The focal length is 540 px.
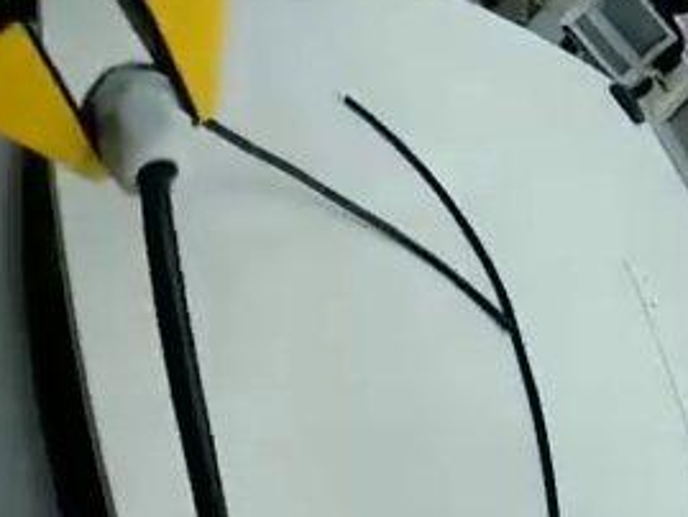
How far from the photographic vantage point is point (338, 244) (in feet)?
1.08

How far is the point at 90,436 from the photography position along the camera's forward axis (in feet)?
0.66

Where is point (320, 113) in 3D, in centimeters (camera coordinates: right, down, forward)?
(-1.4, -10.8, 39.3)

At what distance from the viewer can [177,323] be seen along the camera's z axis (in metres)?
0.10

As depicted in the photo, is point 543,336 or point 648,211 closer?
point 543,336

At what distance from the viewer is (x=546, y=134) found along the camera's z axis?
24.55 inches

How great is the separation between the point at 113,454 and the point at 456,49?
22.89 inches

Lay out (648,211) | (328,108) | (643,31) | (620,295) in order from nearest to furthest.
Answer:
(328,108) < (620,295) < (648,211) < (643,31)

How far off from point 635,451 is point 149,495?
0.41m

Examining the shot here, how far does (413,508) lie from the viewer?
26.2 cm

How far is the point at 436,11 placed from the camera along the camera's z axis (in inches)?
25.85

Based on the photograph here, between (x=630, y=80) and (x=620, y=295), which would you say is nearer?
(x=620, y=295)

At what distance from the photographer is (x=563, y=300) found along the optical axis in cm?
44.7

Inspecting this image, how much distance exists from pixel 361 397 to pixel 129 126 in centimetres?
21.3

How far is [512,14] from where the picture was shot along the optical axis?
3719 mm

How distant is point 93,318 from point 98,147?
144mm

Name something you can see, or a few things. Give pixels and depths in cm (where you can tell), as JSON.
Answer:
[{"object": "gland", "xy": [136, 119], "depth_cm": 10.1}, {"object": "cable", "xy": [187, 380]}]

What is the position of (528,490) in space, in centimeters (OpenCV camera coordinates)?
(12.5, 14.2, 31.4)
